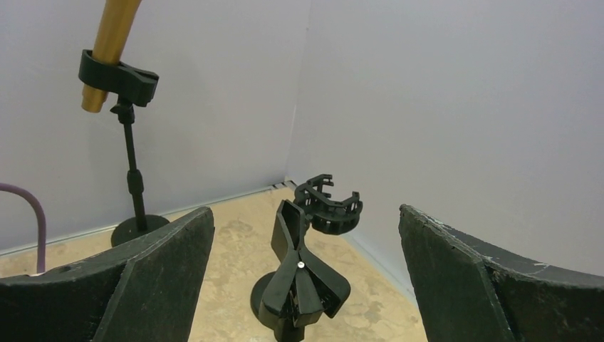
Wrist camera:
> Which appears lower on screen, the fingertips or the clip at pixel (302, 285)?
The clip at pixel (302, 285).
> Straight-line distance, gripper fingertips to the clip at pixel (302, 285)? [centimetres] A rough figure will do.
Roughly 5 cm.
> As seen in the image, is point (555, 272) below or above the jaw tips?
Below.
